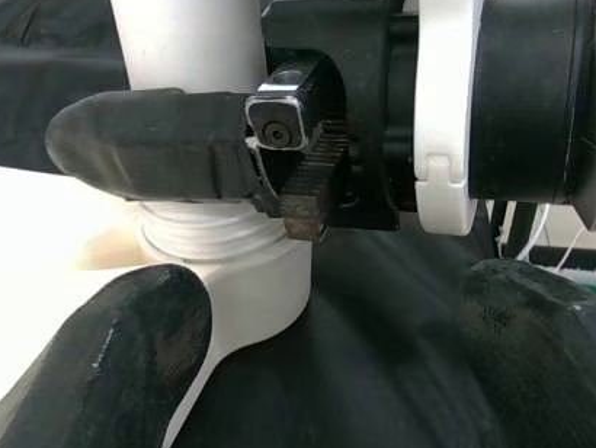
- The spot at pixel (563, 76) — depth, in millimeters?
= 110
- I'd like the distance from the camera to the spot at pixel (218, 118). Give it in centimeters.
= 12.0
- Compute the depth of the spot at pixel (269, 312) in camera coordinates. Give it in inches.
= 7.2
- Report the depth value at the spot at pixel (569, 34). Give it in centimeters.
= 11.0
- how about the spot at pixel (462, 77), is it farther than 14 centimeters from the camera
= No.
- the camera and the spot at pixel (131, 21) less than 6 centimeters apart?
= No.
